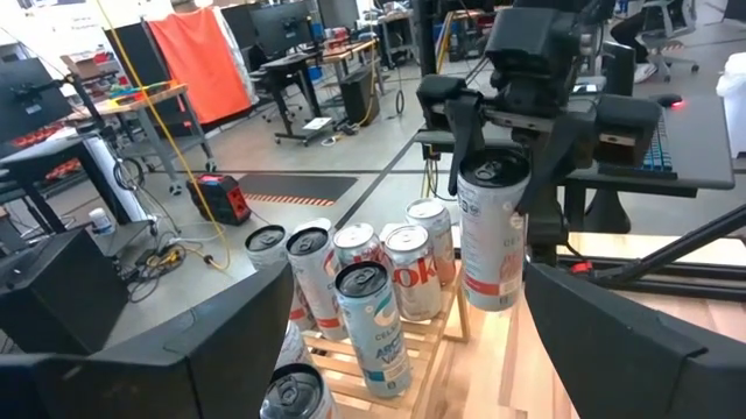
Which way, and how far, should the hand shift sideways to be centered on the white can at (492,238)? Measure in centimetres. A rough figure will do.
It's 8 centimetres right.
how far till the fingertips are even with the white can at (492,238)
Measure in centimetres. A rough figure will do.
Approximately 19 centimetres.
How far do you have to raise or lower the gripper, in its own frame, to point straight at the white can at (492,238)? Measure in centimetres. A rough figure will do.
Move the gripper 7 centimetres down.
